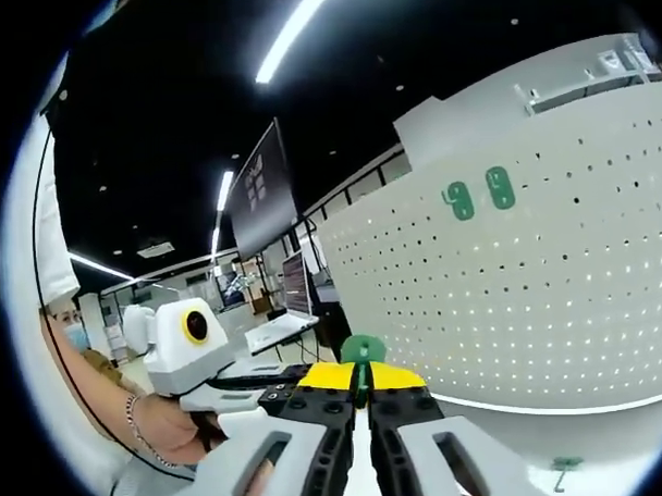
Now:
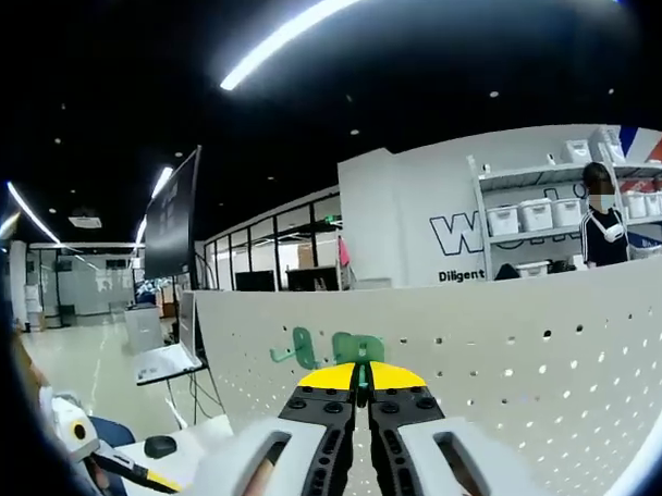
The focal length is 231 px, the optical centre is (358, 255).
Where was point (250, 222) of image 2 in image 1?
[324, 200]
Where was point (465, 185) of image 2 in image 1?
[519, 114]
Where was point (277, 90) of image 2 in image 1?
[311, 70]
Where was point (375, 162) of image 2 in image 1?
[427, 112]
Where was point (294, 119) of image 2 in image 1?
[338, 91]
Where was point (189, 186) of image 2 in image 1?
[278, 151]
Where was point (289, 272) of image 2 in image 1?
hidden
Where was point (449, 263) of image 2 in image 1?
hidden
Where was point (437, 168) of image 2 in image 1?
[488, 103]
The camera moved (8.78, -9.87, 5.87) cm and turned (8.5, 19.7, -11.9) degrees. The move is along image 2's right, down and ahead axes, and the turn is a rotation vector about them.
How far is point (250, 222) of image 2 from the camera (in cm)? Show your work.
Match in image 1: (324, 200)
Lens distortion: too large to triangulate
Depth by eye ~ 478.4 cm
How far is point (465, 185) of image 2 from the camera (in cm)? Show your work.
Match in image 1: (519, 114)
Lens distortion: too large to triangulate
Depth by eye ~ 236.9 cm
